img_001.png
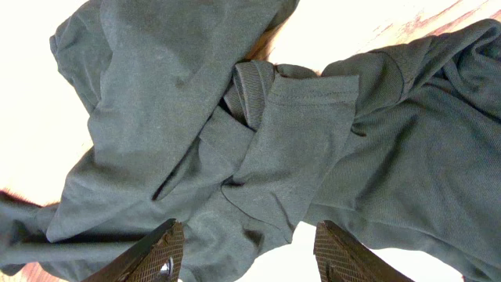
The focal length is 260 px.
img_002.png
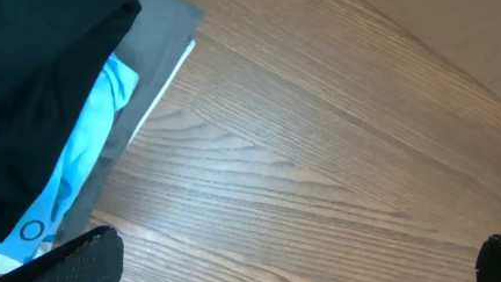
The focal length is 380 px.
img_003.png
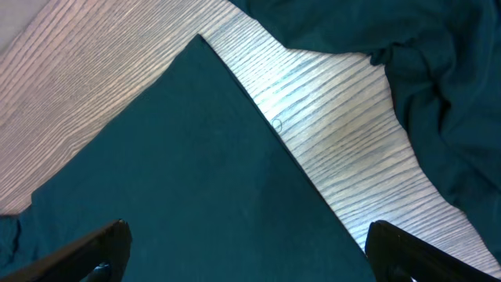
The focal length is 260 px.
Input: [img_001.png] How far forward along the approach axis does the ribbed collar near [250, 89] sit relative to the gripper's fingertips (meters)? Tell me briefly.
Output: Something like 0.107 m.
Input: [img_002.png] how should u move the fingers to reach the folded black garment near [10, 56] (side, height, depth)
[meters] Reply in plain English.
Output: Looks like 0.186 m to the left, 0.001 m up and 0.158 m forward.
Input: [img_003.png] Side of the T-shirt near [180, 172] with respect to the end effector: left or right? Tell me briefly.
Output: Easy: left.
